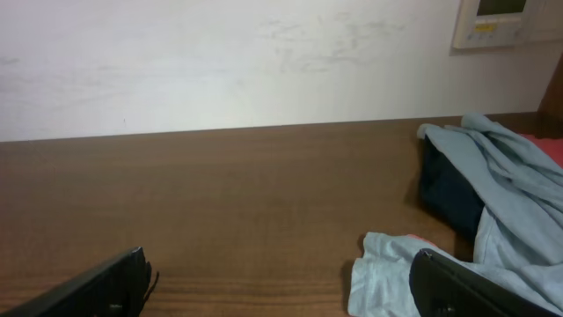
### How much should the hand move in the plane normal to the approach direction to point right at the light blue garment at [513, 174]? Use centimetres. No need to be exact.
Right 30 centimeters; down 10 centimeters

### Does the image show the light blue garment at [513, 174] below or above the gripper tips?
Above

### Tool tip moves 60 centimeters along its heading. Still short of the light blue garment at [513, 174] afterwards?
No

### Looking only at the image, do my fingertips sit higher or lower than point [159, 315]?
Higher

